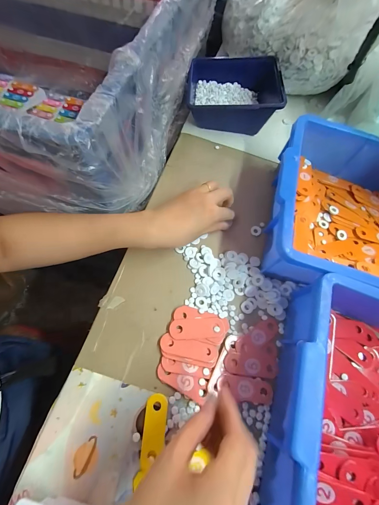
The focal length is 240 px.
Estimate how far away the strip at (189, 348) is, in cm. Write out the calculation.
Endpoints: (159, 343), (217, 357)
Real size: about 7.2 cm
Size in the image = sqrt((217 - 159)^2 + (357 - 343)^2) = 60 px
Depth = focal length * real size / size in the image = 240 * 7.2 / 60 = 28.8 cm
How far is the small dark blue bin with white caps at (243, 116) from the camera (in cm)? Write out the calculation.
Endpoints: (187, 95), (286, 95)
Real size: about 18.9 cm
Size in the image = 286 - 187 = 99 px
Depth = focal length * real size / size in the image = 240 * 18.9 / 99 = 45.8 cm
